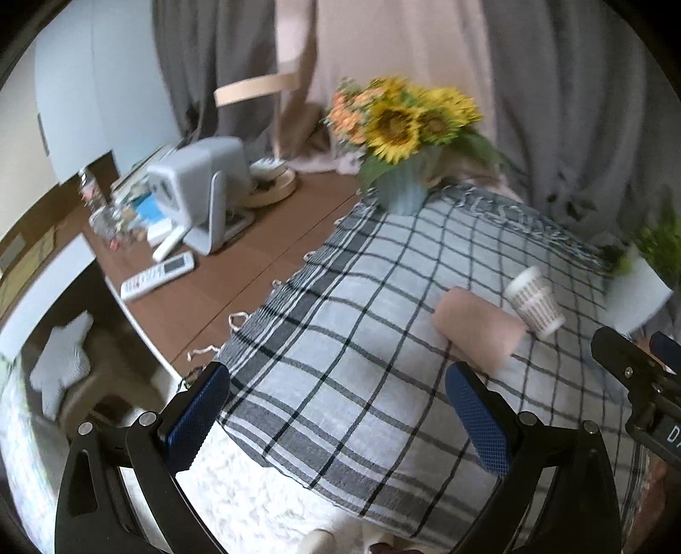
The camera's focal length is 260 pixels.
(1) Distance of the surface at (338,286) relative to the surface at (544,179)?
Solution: 19.3 in or so.
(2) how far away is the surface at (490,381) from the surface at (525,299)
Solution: ~5.0 in
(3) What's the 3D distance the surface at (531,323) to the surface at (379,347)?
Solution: Just about 8.9 in.
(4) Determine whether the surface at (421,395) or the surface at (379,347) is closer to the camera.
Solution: The surface at (421,395).
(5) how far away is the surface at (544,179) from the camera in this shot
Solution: 15.2 in, roughly.
